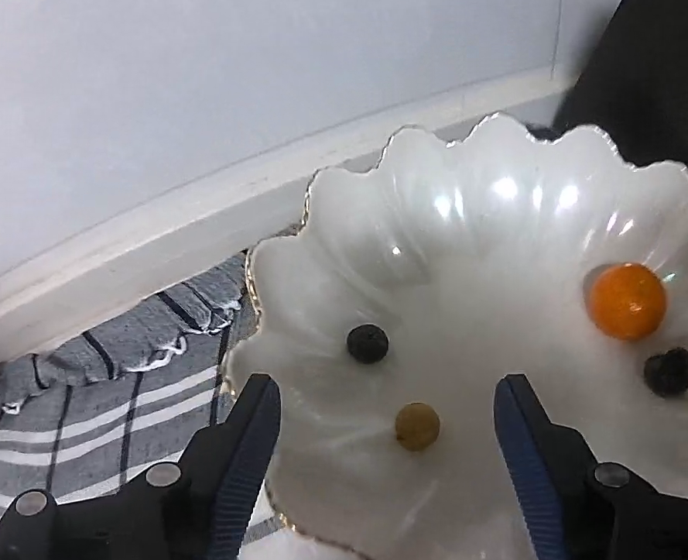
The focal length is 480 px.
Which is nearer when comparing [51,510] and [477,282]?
[51,510]

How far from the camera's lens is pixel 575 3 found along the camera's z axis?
306mm

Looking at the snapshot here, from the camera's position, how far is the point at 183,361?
0.285m

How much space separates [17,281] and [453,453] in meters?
0.304

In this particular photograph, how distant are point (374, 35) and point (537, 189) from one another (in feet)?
0.475

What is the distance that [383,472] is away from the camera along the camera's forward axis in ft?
0.693

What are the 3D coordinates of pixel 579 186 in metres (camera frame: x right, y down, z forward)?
(0.150, -0.059, 0.273)

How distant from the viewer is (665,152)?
24.9 cm

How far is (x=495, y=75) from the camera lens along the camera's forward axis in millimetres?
333

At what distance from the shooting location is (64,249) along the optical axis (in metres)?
0.287

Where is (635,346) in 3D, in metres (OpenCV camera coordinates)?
(0.164, 0.040, 0.232)

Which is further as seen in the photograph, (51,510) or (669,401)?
(669,401)

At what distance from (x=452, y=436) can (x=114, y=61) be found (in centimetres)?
26.8

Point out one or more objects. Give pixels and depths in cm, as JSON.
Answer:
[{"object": "checked cloth", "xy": [29, 434], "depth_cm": 26.0}, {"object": "small dark berry", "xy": [367, 342], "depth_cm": 25.2}, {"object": "olive-green grape", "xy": [418, 427], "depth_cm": 21.6}, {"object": "scalloped white bowl", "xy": [470, 201], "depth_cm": 29.1}]

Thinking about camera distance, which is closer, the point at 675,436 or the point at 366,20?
the point at 675,436

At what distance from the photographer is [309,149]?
1.038 feet

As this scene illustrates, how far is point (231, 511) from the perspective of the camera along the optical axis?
8.1 cm

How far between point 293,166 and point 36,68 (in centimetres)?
18.1
